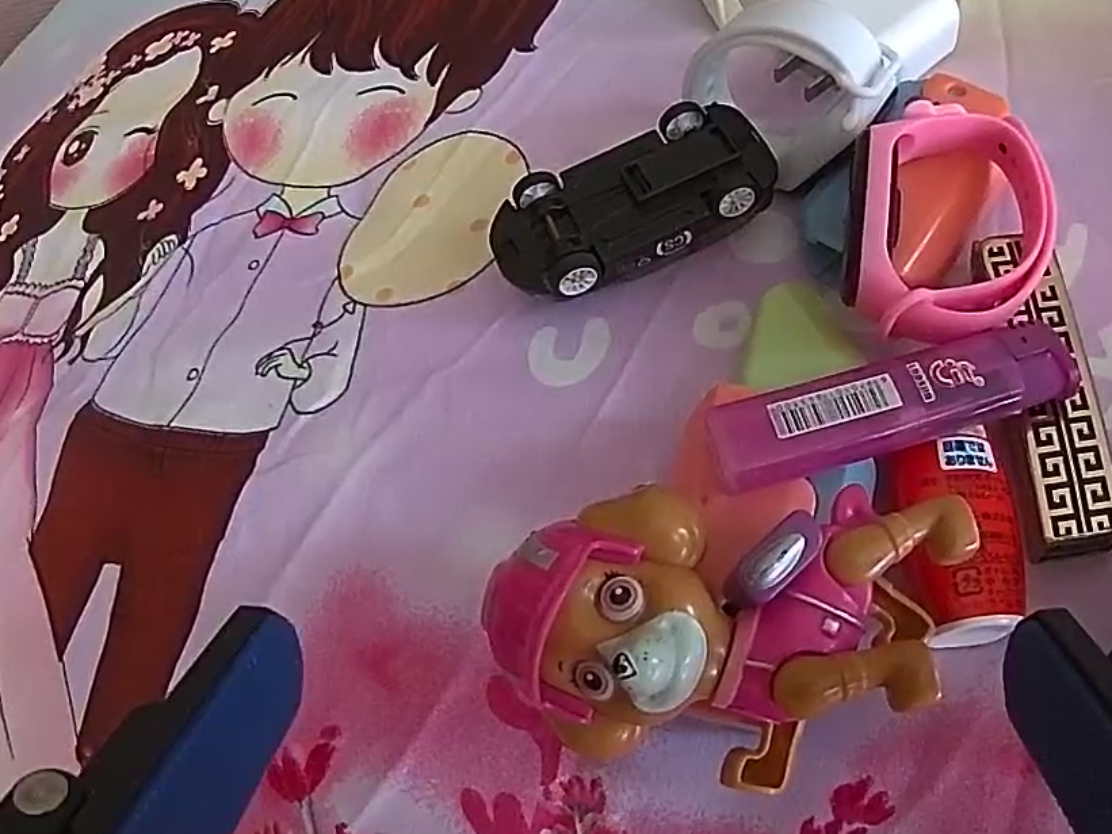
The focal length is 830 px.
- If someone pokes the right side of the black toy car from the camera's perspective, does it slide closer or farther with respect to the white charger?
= farther
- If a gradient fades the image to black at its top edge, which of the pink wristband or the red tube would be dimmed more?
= the pink wristband
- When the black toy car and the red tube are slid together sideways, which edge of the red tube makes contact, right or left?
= left
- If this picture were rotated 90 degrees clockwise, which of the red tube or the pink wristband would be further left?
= the red tube
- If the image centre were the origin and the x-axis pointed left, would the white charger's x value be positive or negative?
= negative
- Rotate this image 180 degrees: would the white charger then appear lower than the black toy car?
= yes
